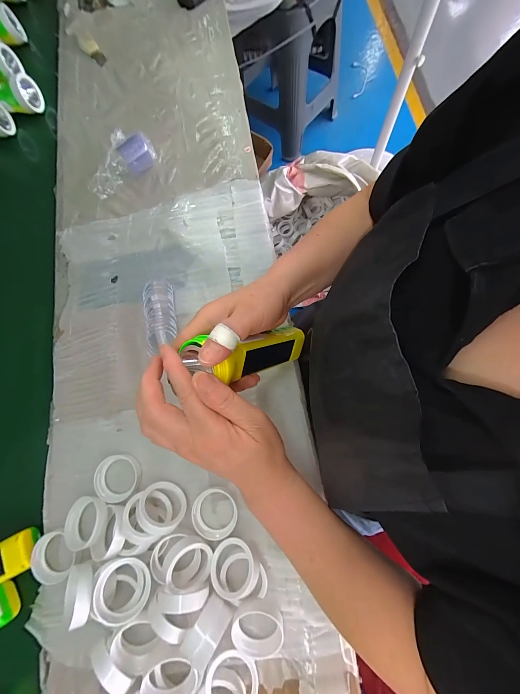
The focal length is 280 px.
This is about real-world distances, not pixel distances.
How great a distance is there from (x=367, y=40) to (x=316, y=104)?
1.653ft

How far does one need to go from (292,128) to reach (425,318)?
1339 millimetres

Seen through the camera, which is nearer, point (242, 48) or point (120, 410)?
point (120, 410)

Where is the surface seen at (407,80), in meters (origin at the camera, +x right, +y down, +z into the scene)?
(0.420, -0.755, 0.805)

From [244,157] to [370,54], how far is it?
1327 millimetres

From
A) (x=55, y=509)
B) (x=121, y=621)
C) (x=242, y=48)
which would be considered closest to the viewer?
(x=121, y=621)

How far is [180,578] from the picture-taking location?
31.3 cm

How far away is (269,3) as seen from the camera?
734 mm

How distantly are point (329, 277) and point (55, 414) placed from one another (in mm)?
381

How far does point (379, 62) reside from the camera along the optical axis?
1248 mm

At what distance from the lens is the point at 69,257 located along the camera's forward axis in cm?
41.2

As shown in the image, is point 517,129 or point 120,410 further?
point 120,410

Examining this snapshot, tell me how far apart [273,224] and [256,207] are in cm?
57.8

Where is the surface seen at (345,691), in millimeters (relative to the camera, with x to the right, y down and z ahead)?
(87, 351, 290)

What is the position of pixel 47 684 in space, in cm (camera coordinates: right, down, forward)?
(-22.3, 35.5, 29.8)

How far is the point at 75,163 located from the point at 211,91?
250 mm

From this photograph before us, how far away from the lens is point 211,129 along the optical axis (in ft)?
1.524

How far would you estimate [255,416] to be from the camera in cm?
22.8

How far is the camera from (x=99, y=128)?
439 mm

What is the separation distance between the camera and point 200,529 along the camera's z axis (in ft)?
1.069

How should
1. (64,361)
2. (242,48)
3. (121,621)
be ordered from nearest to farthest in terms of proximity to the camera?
1. (121,621)
2. (64,361)
3. (242,48)

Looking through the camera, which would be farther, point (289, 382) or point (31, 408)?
point (31, 408)

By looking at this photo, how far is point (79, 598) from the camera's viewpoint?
11.17 inches
